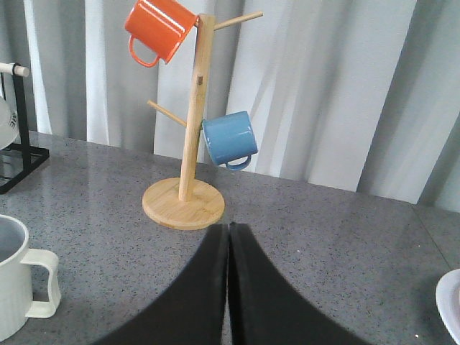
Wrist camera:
* **width (the cup @ column 228, row 134):** 6.7 centimeters
* **the wooden mug tree @ column 182, row 203 observed depth:** 55.5 centimeters
